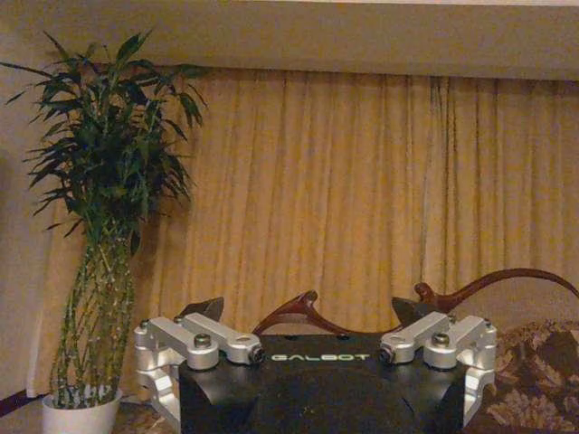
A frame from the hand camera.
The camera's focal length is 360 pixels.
the point at (536, 18) camera depth: 1.7 meters.
the curtain seen at (362, 200) distance from viewpoint: 2.4 meters.
camera range to the point at (327, 310): 2.3 meters.
range to the point at (322, 127): 2.4 meters.
distance the point at (322, 127) to the curtain seen at (362, 200): 0.6 meters.
the point at (61, 116) camera depth: 2.3 meters.
line length the point at (327, 310) to the point at (61, 116): 2.2 meters.
the point at (536, 18) to the point at (344, 100) straight line: 1.1 meters.
